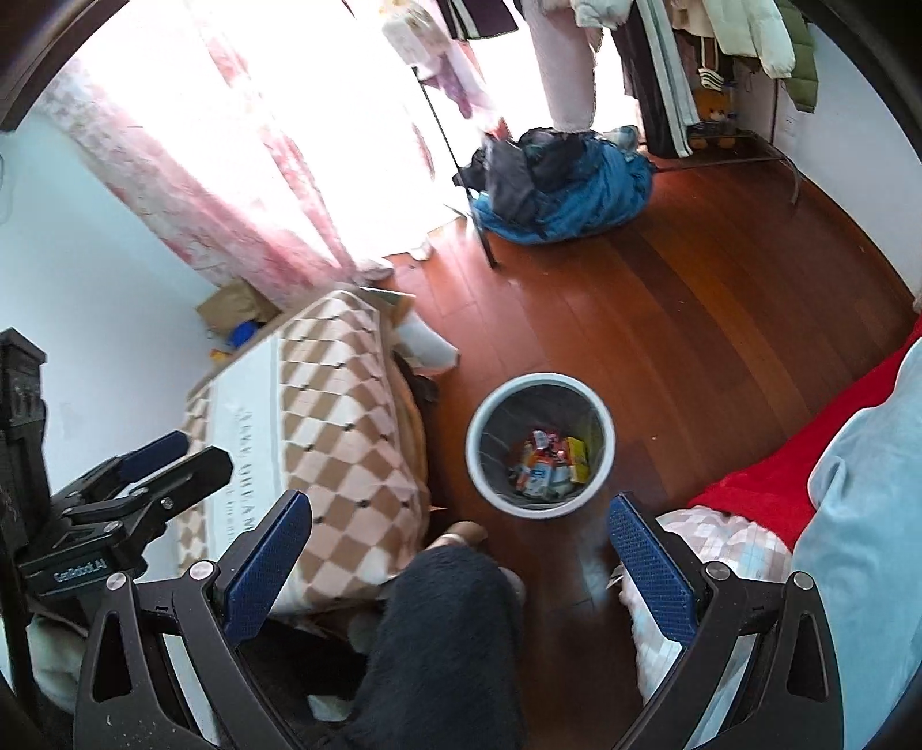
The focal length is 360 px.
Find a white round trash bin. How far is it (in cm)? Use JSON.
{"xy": [558, 402], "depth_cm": 66.5}
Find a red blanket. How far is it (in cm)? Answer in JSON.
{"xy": [741, 495], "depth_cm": 35.3}
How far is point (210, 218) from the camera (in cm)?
79.3
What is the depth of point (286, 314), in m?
0.723
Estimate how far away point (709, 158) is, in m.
1.031
